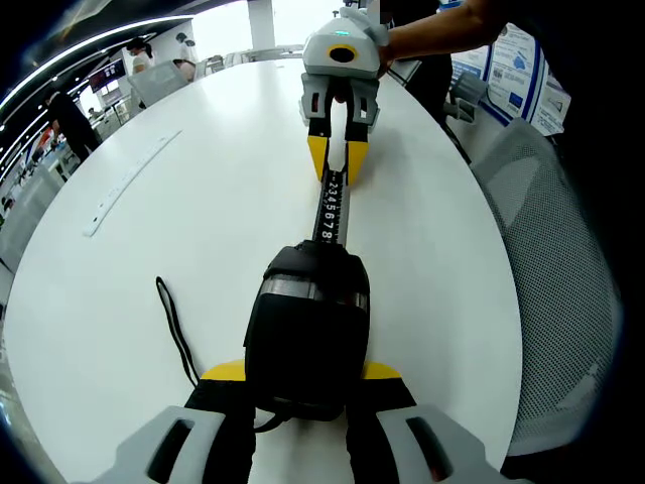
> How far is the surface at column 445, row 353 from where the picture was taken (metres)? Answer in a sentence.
The surface at column 445, row 353 sits 0.136 metres from the camera.
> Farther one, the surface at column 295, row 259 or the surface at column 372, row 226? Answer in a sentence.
Looking at the surface at column 295, row 259 and the surface at column 372, row 226, the one further back is the surface at column 372, row 226.
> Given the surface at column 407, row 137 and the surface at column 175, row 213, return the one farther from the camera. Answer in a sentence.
Looking at the surface at column 407, row 137 and the surface at column 175, row 213, the one further back is the surface at column 407, row 137.
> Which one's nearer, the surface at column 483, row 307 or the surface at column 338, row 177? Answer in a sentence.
Of the surface at column 483, row 307 and the surface at column 338, row 177, the one in front from the camera's view is the surface at column 483, row 307.
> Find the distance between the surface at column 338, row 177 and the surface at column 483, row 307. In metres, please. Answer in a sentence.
Going straight from the surface at column 338, row 177 to the surface at column 483, row 307 covers 0.201 metres.
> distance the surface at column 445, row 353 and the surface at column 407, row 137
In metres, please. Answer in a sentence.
Between the surface at column 445, row 353 and the surface at column 407, row 137, the distance is 0.340 metres.
